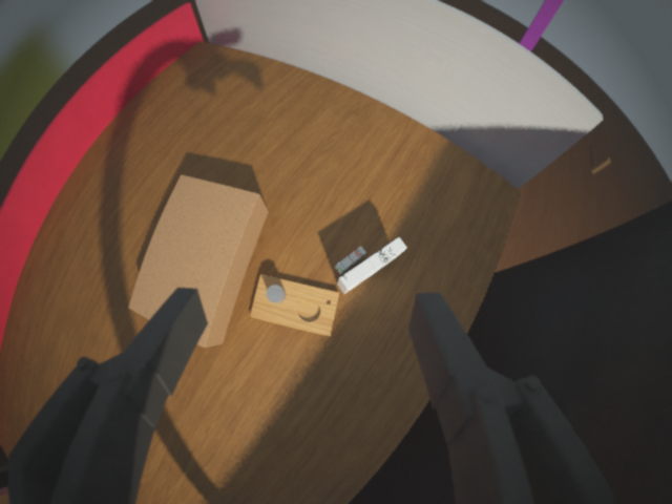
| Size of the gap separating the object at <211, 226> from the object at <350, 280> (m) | 0.152 |
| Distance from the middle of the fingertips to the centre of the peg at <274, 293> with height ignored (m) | 0.074 |
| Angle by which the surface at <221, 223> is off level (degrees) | 0 |
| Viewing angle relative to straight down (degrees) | 14 |
